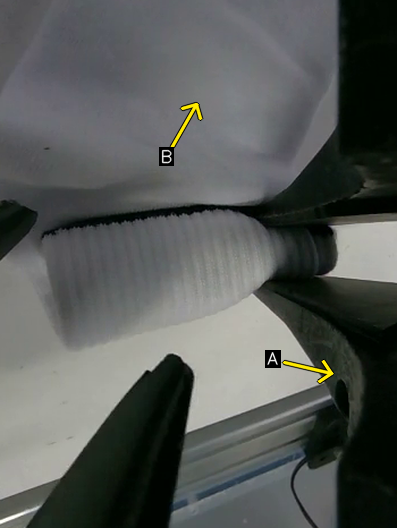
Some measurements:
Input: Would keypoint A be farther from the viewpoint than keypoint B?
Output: No
